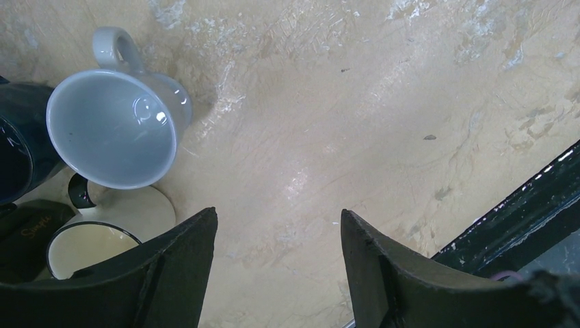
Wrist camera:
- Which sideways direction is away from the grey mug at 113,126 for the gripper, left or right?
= right
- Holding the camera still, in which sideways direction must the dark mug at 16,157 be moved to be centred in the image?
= right
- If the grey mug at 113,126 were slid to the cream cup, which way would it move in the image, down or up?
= down
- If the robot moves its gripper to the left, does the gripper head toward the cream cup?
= Yep.
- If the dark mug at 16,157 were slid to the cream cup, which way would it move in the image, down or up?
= down
